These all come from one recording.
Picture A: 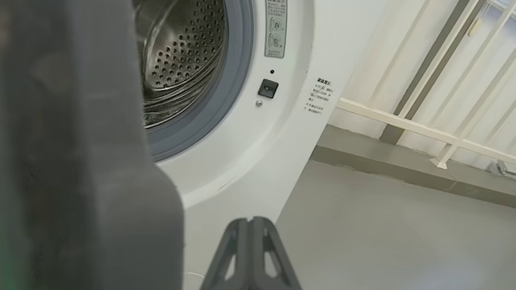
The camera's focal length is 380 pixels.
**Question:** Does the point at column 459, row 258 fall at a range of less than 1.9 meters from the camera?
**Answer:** Yep.

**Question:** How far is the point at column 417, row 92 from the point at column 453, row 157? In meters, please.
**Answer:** Approximately 0.53 meters.

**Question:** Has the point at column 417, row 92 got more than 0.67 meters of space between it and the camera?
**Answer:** Yep.

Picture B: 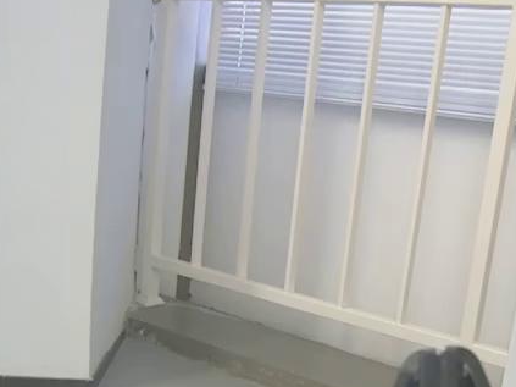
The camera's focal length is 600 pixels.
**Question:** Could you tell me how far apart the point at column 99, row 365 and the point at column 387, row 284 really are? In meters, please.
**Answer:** Approximately 0.67 meters.

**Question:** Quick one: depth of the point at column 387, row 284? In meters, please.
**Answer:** Approximately 1.35 meters.

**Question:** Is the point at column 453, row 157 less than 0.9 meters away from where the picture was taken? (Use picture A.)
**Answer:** Nope.

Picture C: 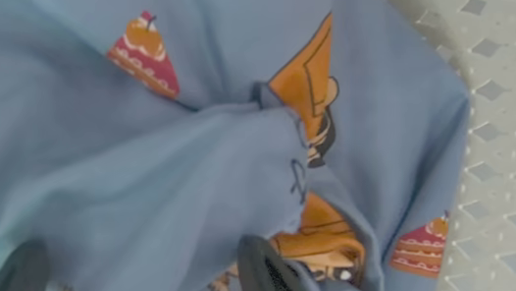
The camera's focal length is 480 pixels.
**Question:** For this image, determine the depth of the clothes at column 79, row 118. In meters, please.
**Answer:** Approximately 0.09 meters.

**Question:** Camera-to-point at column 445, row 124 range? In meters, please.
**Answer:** Approximately 0.16 meters.

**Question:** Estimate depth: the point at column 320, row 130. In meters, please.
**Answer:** Approximately 0.14 meters.

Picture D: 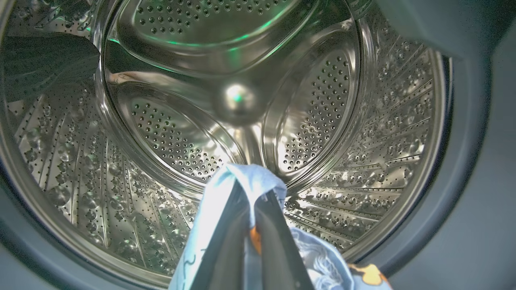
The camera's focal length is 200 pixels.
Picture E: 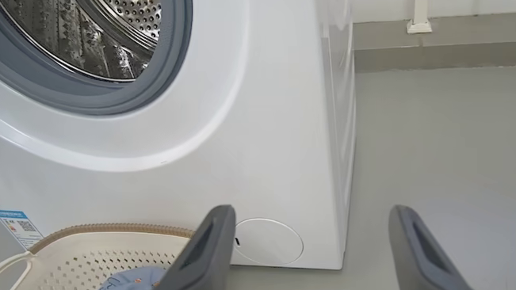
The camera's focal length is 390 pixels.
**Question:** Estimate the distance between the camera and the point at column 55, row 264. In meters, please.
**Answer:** Approximately 0.58 meters.

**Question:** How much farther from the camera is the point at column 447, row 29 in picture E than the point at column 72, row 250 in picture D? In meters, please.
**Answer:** 0.93 meters.

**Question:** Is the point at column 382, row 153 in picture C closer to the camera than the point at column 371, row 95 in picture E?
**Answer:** Yep.

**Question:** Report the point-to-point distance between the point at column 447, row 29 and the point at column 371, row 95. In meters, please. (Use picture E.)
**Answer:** Approximately 0.35 meters.

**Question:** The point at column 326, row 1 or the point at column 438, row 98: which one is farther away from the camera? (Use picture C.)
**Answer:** The point at column 438, row 98.

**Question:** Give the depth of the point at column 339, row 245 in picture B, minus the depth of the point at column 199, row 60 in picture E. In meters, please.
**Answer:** 1.00 meters.

